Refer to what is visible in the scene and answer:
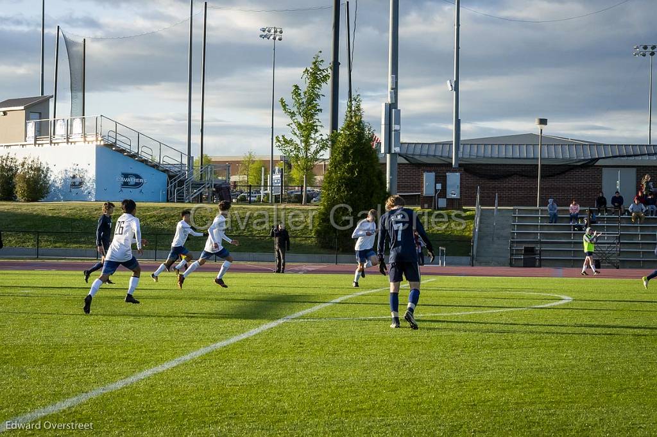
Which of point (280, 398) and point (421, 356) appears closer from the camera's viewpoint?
point (280, 398)

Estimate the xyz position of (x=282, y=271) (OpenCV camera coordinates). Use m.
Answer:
(-1.57, 1.81, 24.42)

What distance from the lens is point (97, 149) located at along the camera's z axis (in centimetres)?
4547

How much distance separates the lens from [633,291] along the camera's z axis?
1605 cm

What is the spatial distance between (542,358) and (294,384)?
284 centimetres

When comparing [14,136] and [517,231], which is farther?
[14,136]

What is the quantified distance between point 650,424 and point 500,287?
485 inches

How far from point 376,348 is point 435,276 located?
14783mm

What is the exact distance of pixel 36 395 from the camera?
18.8 feet

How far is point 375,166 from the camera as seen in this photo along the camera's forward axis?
33.4 metres

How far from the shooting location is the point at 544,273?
86.9ft

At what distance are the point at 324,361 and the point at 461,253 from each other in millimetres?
26362

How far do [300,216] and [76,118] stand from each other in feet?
63.5

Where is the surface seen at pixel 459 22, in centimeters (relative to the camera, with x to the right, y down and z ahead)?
(712, -1068, 3897)

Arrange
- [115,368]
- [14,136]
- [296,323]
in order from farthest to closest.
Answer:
[14,136] > [296,323] > [115,368]

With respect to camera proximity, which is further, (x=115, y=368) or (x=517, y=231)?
(x=517, y=231)

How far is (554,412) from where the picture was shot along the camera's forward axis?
5.43 meters

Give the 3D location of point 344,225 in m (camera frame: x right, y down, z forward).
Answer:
(0.72, 0.34, 32.81)

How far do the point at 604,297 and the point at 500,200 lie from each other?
3062 cm

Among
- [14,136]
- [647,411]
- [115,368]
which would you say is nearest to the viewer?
[647,411]

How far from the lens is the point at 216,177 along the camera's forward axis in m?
54.9

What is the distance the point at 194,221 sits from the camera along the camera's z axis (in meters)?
37.3

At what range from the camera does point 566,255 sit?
32.6 m
